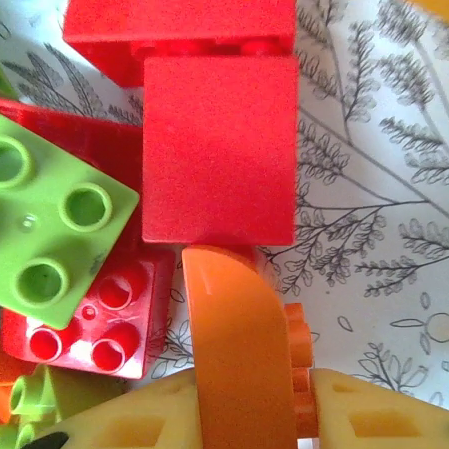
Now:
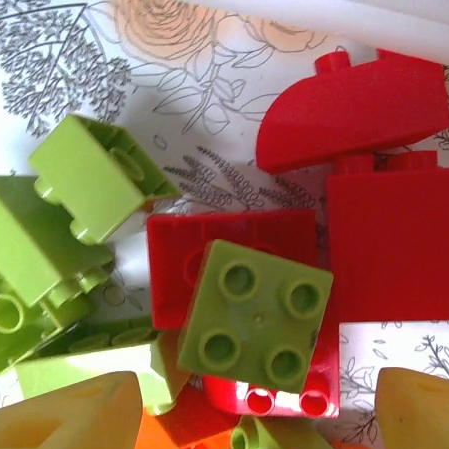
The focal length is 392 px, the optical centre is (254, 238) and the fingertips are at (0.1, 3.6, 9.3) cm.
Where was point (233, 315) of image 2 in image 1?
out of view
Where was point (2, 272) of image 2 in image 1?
out of view
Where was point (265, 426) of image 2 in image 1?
[51, 378]
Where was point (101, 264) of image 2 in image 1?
out of view
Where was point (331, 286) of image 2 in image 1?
[135, 205]
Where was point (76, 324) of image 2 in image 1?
out of view
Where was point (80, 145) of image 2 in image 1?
out of view
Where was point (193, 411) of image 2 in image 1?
out of view
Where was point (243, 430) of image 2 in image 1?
[25, 380]
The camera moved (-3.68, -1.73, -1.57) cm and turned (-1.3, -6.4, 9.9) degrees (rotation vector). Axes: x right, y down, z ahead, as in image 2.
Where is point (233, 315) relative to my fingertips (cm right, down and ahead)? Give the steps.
Match in image 1: out of view, so can't triangulate
Depth by eye: about 9.1 cm
Right of the camera = (x - centre x) * depth / focal length = (233 - 254) * 9.1 / 392 = -0.5 cm
Down from the camera = (y - centre y) * depth / focal length = (315 - 238) * 9.1 / 392 = 1.8 cm
Offset = (right, down, depth) - fingertips = (-0.5, 1.8, 9.1) - (0.1, 3.6, 9.3) = (-0.6, -1.8, -0.2) cm
Between the fingers? maybe
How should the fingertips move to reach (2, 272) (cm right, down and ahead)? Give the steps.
Match in image 1: out of view, so can't triangulate
Depth by eye: about 11.4 cm
Right of the camera = (x - centre x) * depth / focal length = (2 - 254) * 11.4 / 392 = -7.3 cm
Down from the camera = (y - centre y) * depth / focal length = (272 - 238) * 11.4 / 392 = 1.0 cm
Offset = (right, down, depth) - fingertips = (-7.3, 1.0, 11.4) - (0.1, 3.6, 9.3) = (-7.4, -2.6, 2.1) cm
Between the fingers? no
